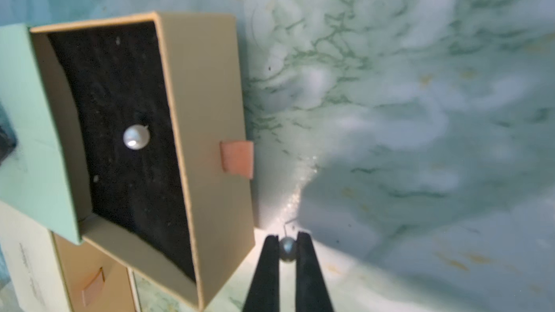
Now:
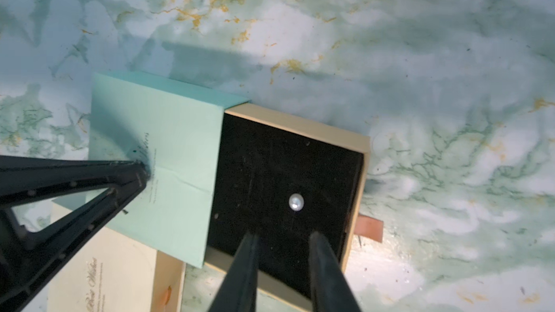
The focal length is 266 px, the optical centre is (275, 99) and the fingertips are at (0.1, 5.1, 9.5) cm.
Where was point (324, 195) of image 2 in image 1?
[163, 118]
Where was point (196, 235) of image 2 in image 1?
[63, 204]
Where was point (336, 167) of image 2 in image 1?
[154, 66]
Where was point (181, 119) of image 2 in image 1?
[6, 59]
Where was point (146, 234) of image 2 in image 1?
[33, 210]
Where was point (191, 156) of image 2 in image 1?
[29, 105]
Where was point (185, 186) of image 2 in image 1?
[38, 145]
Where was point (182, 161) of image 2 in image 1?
[26, 115]
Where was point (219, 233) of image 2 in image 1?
[103, 200]
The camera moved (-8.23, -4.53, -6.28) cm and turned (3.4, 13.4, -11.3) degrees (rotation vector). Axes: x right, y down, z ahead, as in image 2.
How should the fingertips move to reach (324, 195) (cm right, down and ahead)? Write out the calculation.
In image 1: (163, 118)
Lens distortion: small
Corrected for the turn = (163, 118) rotated by (-3.4, -13.4, 11.3) degrees = (76, 105)
Disparity in x = 76 − 324 = -248 px
Pixels from centre = 76 − 275 = -199 px
Depth = (focal length × move right − pixels from centre × move ahead) / disparity = (266 × (-8.23) − (-199) × (-6.28)) / (-248) = (-2189.18 − 1249.72) / (-248) = -3438.9 / (-248) = 13.9 cm
Right of the camera ≈ 2.5 cm
Down from the camera ≈ 4.7 cm
From the fingertips = (right, down, depth) − fingertips = (2.5, 4.7, 13.9) − (0.1, 5.1, 9.5) = (2.4, -0.4, 4.4) cm
Between the fingers? no
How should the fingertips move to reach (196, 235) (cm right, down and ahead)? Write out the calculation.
In image 1: (63, 204)
Lens distortion: small
Corrected for the turn = (63, 204) rotated by (-3.4, -13.4, 11.3) degrees = (-99, 191)
Disparity in x = -99 − 196 = -295 px
Pixels from centre = -99 − 275 = -374 px
Depth = (focal length × move right − pixels from centre × move ahead) / disparity = (266 × (-8.23) − (-374) × (-6.28)) / (-295) = (-2189.18 − 2348.72) / (-295) = -4537.9 / (-295) = 15.4 cm
Right of the camera ≈ -4.6 cm
Down from the camera ≈ 7.4 cm
From the fingertips = (right, down, depth) − fingertips = (-4.6, 7.4, 15.4) − (0.1, 5.1, 9.5) = (-4.7, 2.3, 5.9) cm
Between the fingers? no
